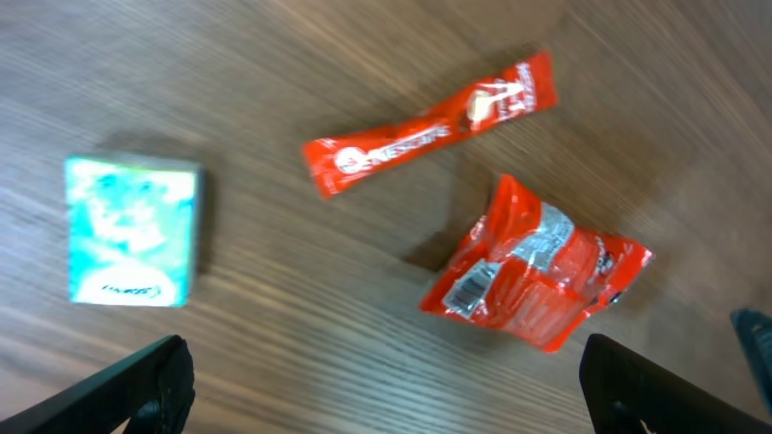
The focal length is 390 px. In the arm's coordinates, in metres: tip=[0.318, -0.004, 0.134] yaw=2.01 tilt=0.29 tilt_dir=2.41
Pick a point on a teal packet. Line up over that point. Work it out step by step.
Teal packet: at (133, 192)
Spot straight below the gripper: (318, 194)
Offset right in the picture ~ -0.086 m
Offset up in the picture ~ 0.015 m
Picture right, in the arm's axes = (cos(yaw), sin(yaw)) = (cos(2.01), sin(2.01)) = (-0.425, 0.905)
Picture up, in the arm's axes = (-sin(yaw), cos(yaw)) = (-0.905, -0.425)
Move = offset right * picture right + offset up * picture up = -0.086 * (-0.425, 0.905) + 0.015 * (-0.905, -0.425) = (0.023, -0.084) m
Goal = tip + move = (0.318, -0.004) + (0.023, -0.084) = (0.341, -0.088) m
Length of the move = sqrt(0.023**2 + (-0.084)**2) = 0.087 m
Already lined up (within 0.02 m)? 0.087 >= 0.02, so no
